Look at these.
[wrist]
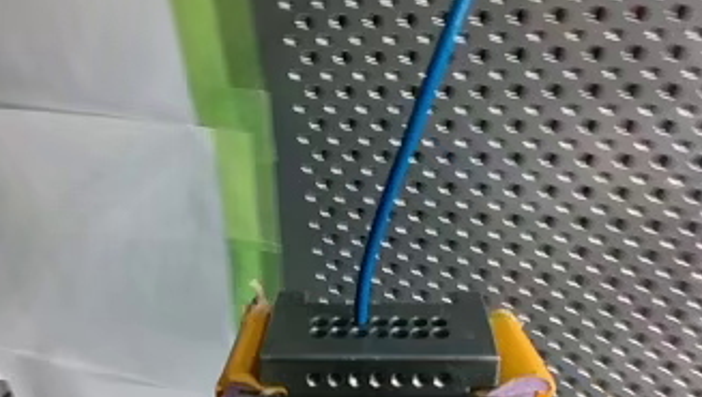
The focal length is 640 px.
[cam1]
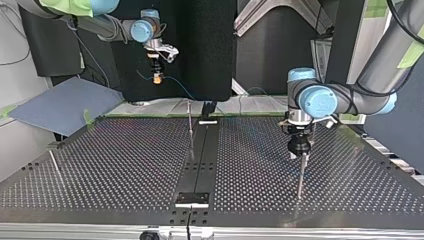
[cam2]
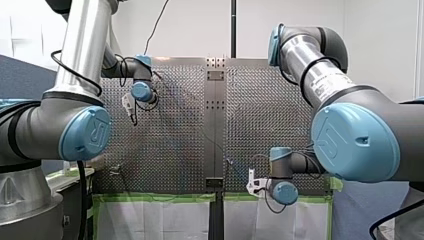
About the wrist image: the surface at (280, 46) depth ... 39.4cm
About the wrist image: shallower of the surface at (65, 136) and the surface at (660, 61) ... the surface at (660, 61)
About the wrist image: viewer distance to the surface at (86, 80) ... 44.1cm
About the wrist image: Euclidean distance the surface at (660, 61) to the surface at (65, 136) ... 38.4cm
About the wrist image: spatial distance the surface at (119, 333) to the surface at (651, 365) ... 41.5cm
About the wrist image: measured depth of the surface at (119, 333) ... 54.7cm
